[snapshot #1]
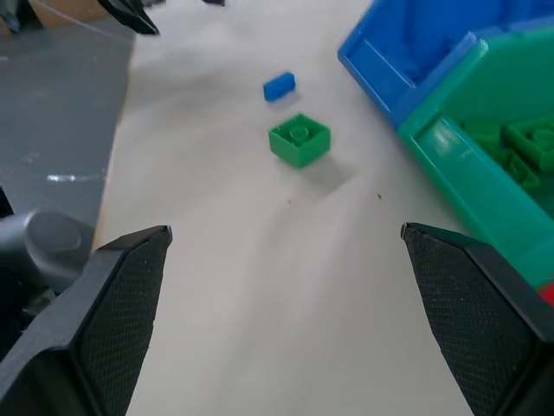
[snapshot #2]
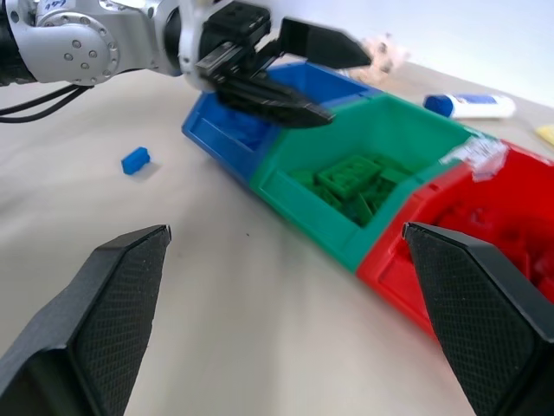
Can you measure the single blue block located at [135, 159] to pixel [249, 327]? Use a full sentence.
As the crow flies, the single blue block located at [135, 159] to pixel [249, 327] is 8 inches.
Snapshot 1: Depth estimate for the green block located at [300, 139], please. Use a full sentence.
The green block located at [300, 139] sits 9 inches from the camera.
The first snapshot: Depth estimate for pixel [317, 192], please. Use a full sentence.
In camera coordinates, pixel [317, 192] has a depth of 9 inches.
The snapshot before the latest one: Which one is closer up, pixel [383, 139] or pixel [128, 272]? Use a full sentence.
Between pixel [128, 272] and pixel [383, 139], the nearer to the camera turns out to be pixel [128, 272].
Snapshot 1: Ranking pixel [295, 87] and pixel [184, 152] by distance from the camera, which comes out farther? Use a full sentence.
In terms of distance to the camera, between pixel [295, 87] and pixel [184, 152] the larger belongs to pixel [295, 87].
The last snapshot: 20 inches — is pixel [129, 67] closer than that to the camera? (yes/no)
yes
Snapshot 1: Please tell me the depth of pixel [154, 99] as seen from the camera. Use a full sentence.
The picture puts pixel [154, 99] at a depth of 14 inches.
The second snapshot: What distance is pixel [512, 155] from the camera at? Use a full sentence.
The estimated depth of pixel [512, 155] from the camera is 11 inches.
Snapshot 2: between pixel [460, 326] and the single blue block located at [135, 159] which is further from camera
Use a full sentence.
Of pixel [460, 326] and the single blue block located at [135, 159], the one with the larger depth is the single blue block located at [135, 159].
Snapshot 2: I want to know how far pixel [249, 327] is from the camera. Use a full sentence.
The picture puts pixel [249, 327] at a depth of 9 inches.
